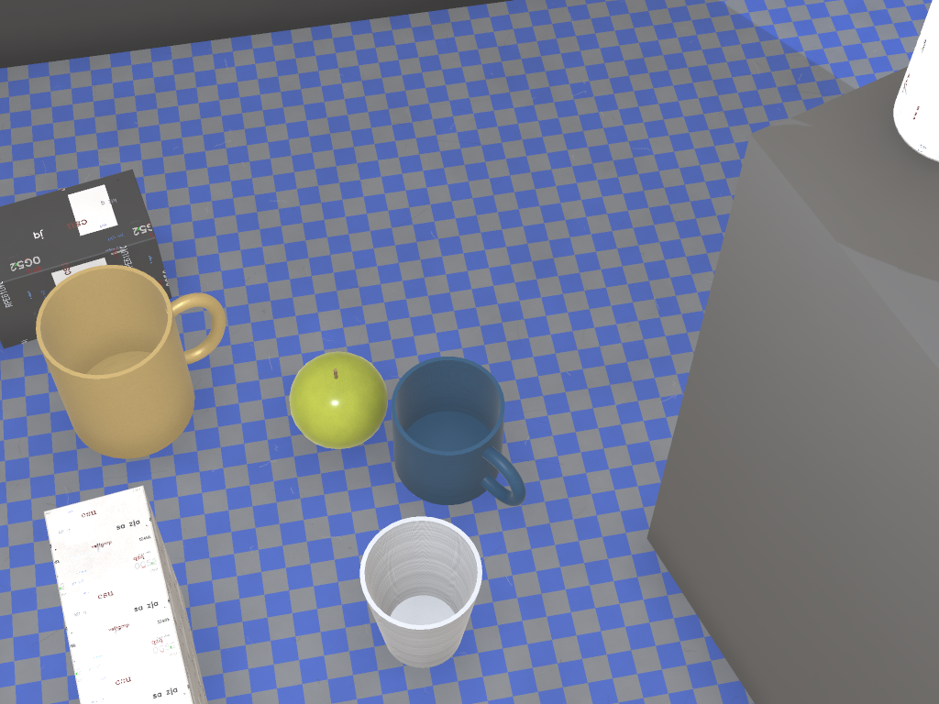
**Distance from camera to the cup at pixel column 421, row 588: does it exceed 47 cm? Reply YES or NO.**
YES

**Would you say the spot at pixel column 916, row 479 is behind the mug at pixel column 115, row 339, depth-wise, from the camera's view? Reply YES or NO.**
NO

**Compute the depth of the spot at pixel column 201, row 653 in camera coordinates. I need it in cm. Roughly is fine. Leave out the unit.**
109

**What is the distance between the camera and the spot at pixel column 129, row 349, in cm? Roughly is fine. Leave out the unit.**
120

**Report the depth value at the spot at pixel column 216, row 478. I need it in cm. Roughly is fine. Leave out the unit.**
116

